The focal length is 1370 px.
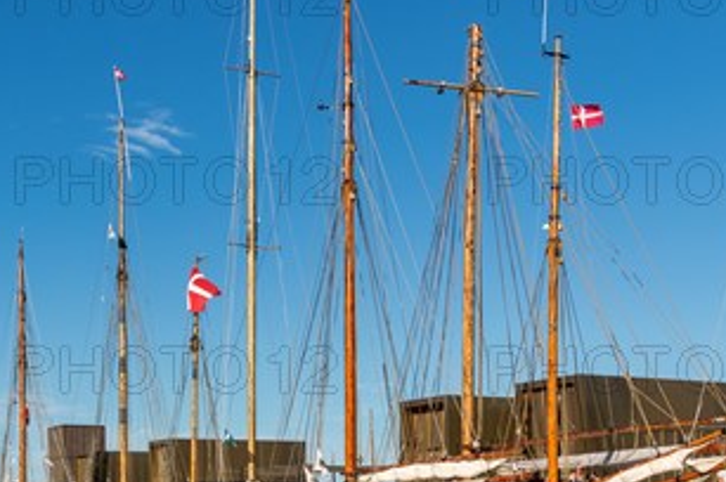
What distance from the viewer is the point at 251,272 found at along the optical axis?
151 ft

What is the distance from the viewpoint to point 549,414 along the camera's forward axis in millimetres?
36123

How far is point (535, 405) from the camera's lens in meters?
62.6

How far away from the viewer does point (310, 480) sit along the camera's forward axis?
4297cm

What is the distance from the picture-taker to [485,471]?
4081 cm

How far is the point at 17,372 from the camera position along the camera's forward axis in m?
69.7

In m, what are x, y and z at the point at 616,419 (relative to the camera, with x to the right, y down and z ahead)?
(12.00, 8.52, 66.81)

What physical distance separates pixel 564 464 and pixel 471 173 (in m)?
11.6

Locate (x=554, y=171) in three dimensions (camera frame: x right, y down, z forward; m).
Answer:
(5.06, -1.85, 37.13)

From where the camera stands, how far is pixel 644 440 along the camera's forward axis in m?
67.4

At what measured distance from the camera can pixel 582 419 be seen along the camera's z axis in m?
64.1

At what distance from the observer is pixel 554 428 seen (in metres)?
35.5

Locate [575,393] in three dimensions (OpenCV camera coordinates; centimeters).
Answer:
(972, 701, 6417)
